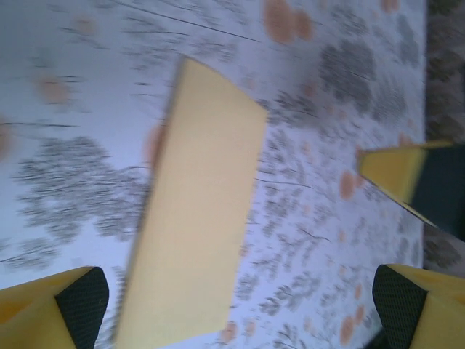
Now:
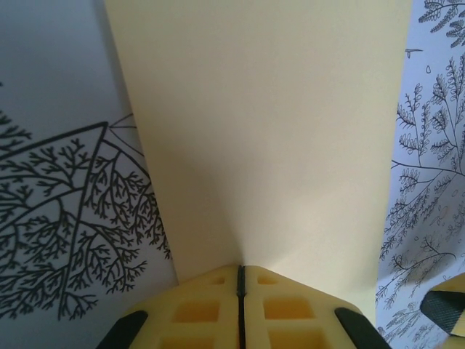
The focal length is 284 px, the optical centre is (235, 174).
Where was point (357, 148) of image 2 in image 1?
[233, 173]
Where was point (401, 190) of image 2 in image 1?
[267, 194]
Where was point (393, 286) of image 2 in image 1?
[285, 255]
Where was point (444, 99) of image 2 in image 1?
[276, 148]
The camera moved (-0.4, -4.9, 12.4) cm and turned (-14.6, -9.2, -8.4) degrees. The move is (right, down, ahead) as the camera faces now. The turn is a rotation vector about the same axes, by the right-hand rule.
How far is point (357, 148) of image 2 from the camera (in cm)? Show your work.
Match in image 1: (233, 173)
Lens distortion: small
Corrected for the turn = (233, 173) rotated by (14.6, 9.2, 8.4) degrees = (285, 102)
Shift in x = 285 - 357 = -72 px
Pixels from centre = 285 - 235 = 50 px
Depth = (focal length * move right - pixels from centre * move ahead) / shift = (284 * (-0.4) - 50 * 12.4) / (-72) = (-113.6 - 620) / (-72) = -733.6 / (-72) = 10.2 cm
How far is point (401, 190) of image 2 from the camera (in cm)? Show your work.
Match in image 1: (267, 194)
Lens distortion: small
Corrected for the turn = (267, 194) rotated by (14.6, 9.2, 8.4) degrees = (317, 129)
Shift in x = 317 - 401 = -84 px
Pixels from centre = 317 - 235 = 82 px
Depth = (focal length * move right - pixels from centre * move ahead) / shift = (284 * (-0.4) - 82 * 12.4) / (-84) = (-113.6 - 1016.8) / (-84) = -1130.4 / (-84) = 13.5 cm
